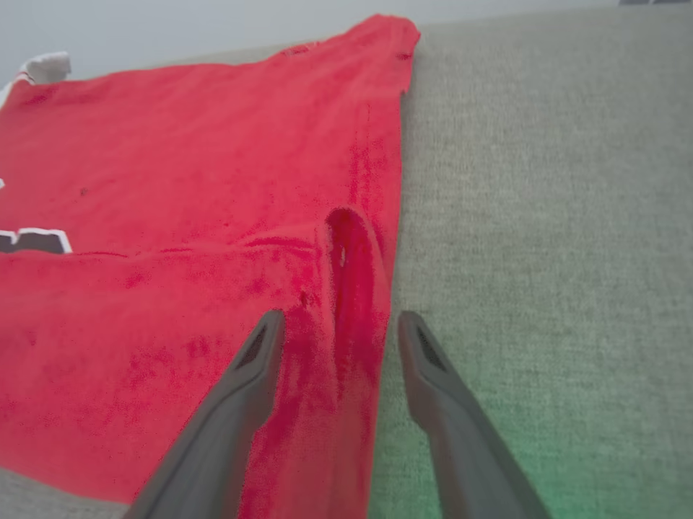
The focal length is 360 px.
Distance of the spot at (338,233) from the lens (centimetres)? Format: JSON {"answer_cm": 12.6}
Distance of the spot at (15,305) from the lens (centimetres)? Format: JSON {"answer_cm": 13.6}
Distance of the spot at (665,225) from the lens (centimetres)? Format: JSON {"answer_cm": 12.5}
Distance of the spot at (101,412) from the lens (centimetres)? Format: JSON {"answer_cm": 11.3}
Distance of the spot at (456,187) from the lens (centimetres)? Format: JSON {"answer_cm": 14.5}
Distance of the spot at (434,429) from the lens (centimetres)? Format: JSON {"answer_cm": 7.6}
